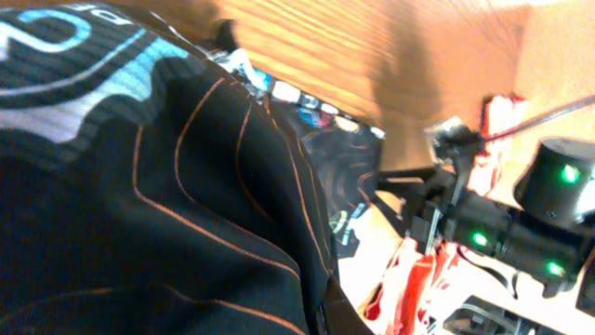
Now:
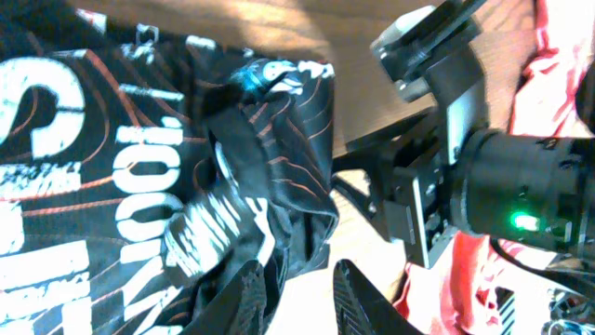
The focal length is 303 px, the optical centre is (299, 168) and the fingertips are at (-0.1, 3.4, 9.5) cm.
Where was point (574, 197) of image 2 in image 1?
[504, 233]
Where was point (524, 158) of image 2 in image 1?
[487, 210]
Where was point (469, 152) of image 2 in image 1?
[462, 201]
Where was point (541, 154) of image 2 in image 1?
[495, 210]
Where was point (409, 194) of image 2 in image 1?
[430, 215]
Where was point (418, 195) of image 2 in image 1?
[435, 217]
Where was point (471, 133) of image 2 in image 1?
[464, 191]
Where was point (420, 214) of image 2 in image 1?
[433, 227]
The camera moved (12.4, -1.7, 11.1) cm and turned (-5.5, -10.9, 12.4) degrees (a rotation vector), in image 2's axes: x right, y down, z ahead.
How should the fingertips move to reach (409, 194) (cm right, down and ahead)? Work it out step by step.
In image 1: (430, 215)
Lens distortion: small
Without the rotation = (430, 215) rotated by (5.5, 10.9, -12.4) degrees = (509, 150)
Parallax in x = 509 − 409 = 100 px
Pixels from centre = 509 − 299 = 210 px
Depth = (focal length × move right − pixels from centre × move ahead) ÷ parallax = (303 × 12.4 − 210 × 11.1) ÷ 100 = (3757.2 − 2331) ÷ 100 = 1426.2 ÷ 100 = 14.3 cm
Right of the camera = (x − centre x) × depth ÷ focal length = (409 − 299) × 14.3 ÷ 303 = 5.2 cm
Down from the camera = (y − centre y) × depth ÷ focal length = (194 − 168) × 14.3 ÷ 303 = 1.2 cm
Offset = (right, down, depth) − fingertips = (5.2, 1.2, 14.3) − (-0.1, 3.4, 9.5) = (5.3, -2.2, 4.8) cm
If I closed now, would that point be between the fingertips? no
